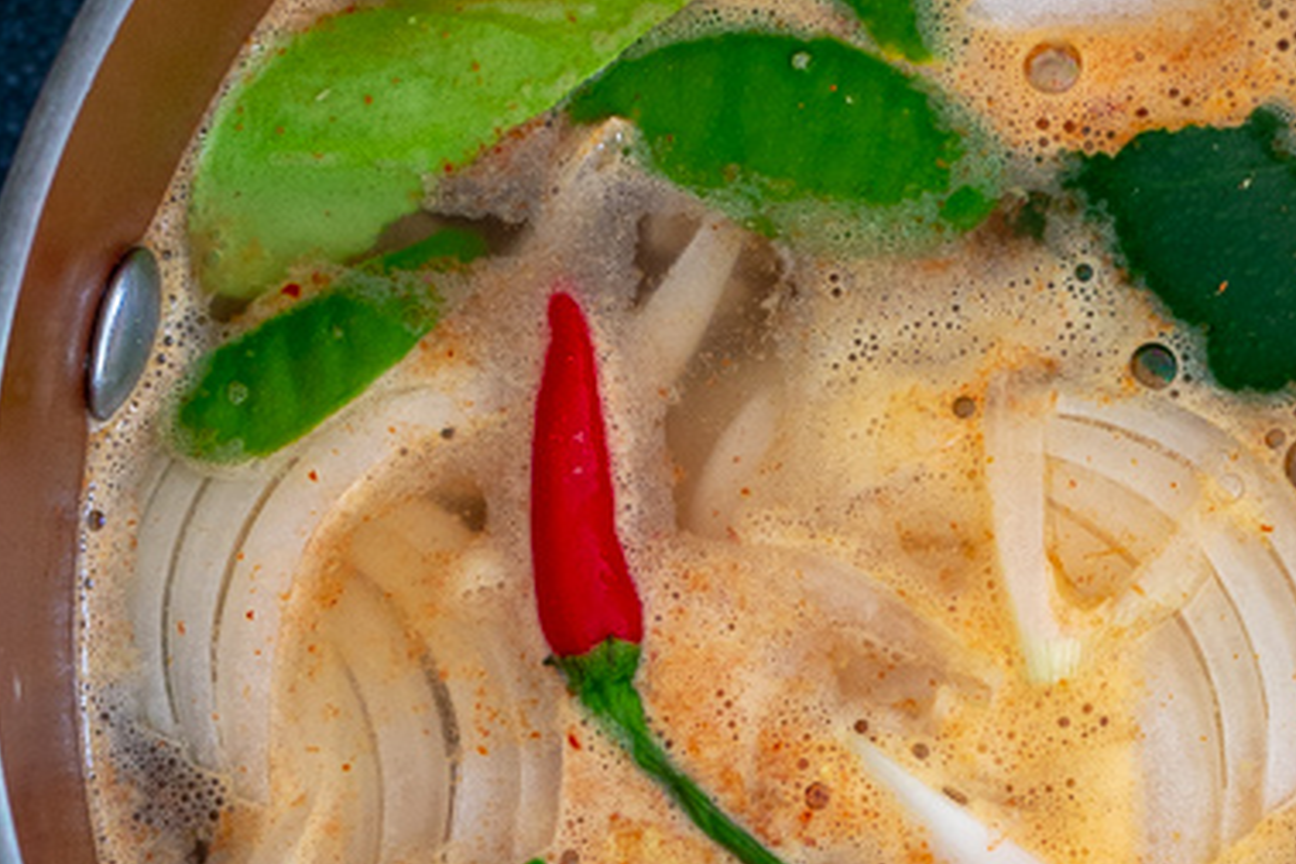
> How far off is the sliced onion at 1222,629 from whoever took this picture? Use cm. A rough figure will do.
32 centimetres
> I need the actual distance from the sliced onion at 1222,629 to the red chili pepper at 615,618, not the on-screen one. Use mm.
53 millimetres
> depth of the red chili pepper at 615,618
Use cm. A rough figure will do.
32 centimetres
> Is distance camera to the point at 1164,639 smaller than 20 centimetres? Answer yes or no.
no
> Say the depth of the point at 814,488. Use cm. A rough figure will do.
32 centimetres
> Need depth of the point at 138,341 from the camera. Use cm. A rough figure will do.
32 centimetres
